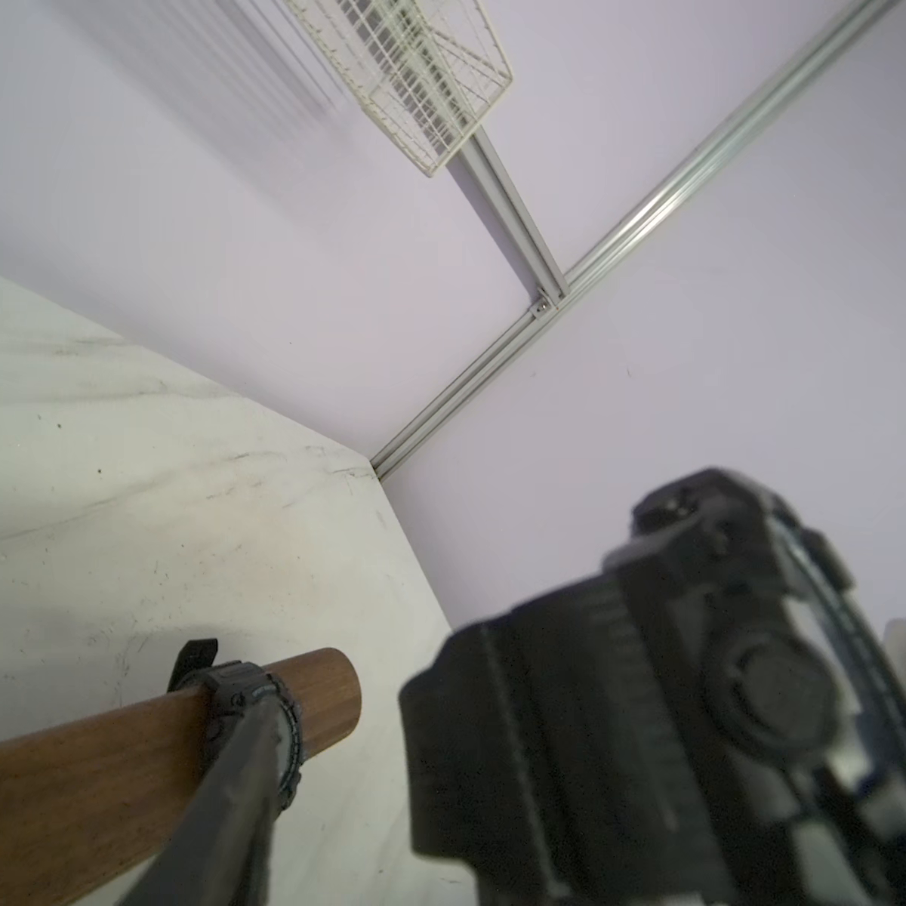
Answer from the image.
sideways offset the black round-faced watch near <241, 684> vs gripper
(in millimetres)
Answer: Best guess: 62 millimetres to the left.
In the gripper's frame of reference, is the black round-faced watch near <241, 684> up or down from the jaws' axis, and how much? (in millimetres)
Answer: The TCP, moving up or down in the gripper's own frame to center on the black round-faced watch near <241, 684>, needs to go 107 millimetres down.
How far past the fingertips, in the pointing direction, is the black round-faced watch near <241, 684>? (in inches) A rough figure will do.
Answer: The black round-faced watch near <241, 684> is 4 inches ahead.
